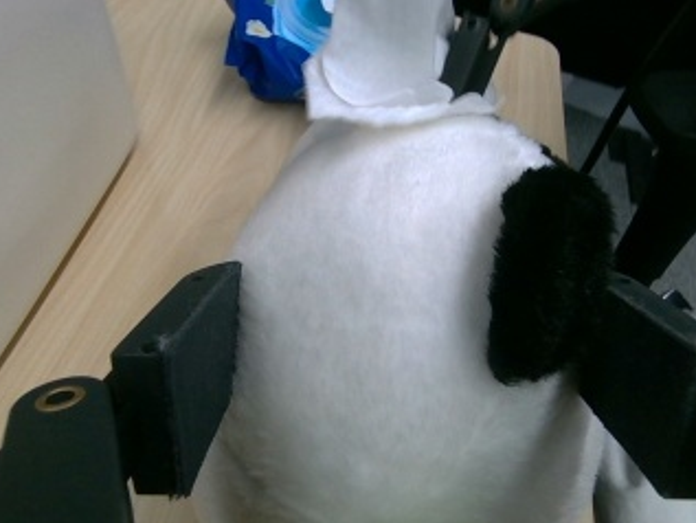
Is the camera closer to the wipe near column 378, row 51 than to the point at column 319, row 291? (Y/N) N
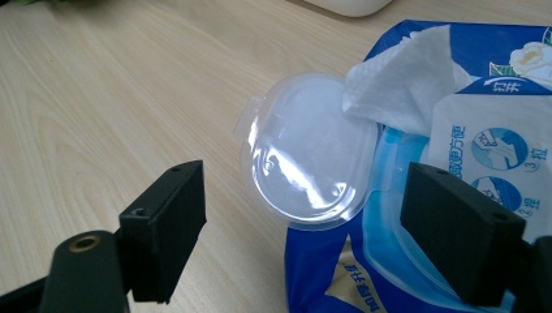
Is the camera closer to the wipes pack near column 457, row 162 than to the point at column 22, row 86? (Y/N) Y
